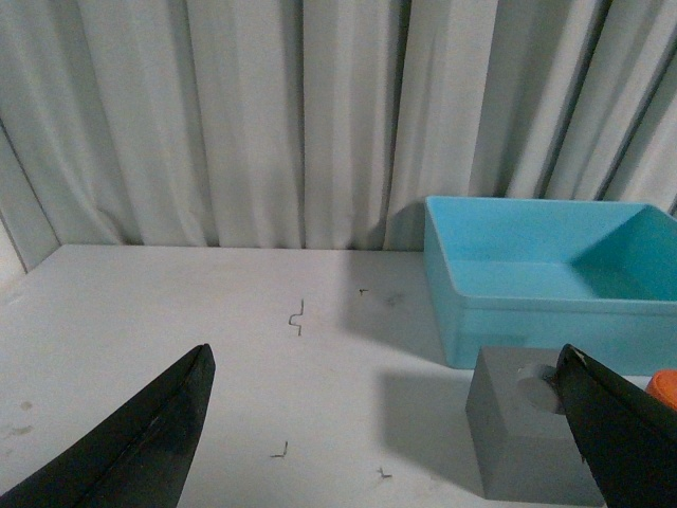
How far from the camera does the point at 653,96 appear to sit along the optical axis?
533mm

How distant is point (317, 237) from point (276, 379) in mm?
267

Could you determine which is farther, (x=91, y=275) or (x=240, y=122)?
(x=91, y=275)

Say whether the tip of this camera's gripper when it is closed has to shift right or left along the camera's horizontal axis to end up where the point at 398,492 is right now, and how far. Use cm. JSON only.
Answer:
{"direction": "right", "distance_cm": 3.9}

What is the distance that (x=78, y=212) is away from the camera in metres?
0.629

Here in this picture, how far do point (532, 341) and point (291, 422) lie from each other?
24.9 centimetres

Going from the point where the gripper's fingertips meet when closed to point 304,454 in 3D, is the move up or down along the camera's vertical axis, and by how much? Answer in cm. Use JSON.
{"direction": "down", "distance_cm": 14.8}

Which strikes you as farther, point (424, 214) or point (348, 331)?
point (424, 214)

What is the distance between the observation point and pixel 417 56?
1.625ft

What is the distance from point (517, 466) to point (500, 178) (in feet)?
1.368

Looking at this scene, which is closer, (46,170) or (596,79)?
(596,79)

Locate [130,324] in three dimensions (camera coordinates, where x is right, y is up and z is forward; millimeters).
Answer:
(-253, -78, 512)

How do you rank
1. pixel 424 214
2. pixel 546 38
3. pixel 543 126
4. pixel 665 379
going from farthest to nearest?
1. pixel 424 214
2. pixel 543 126
3. pixel 546 38
4. pixel 665 379

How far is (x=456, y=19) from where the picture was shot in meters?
0.471

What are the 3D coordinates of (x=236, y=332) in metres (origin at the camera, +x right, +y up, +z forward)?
(-0.121, -0.086, 0.501)

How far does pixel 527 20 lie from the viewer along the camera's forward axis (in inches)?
19.51

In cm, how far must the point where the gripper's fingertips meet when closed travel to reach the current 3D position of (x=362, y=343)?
39.3

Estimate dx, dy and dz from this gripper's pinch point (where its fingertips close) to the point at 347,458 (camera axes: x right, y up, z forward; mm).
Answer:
(-1, -150, 262)

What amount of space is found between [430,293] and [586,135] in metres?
0.291

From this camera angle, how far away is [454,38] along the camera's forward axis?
1.581ft

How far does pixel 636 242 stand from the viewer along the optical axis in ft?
1.950

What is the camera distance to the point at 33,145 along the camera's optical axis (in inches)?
22.42

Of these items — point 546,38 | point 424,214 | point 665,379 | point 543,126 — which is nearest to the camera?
point 665,379

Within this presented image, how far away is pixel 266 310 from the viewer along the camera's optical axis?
1.755 feet

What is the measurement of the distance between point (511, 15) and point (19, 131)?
2.112ft

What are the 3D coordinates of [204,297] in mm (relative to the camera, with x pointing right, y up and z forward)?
(-176, -49, 556)

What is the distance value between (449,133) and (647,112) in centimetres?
25.7
